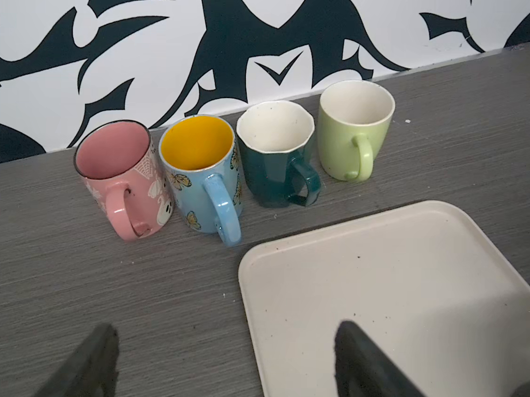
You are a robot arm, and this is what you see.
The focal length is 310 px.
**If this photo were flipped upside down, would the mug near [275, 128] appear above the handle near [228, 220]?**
no

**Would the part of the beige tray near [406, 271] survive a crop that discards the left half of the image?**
yes

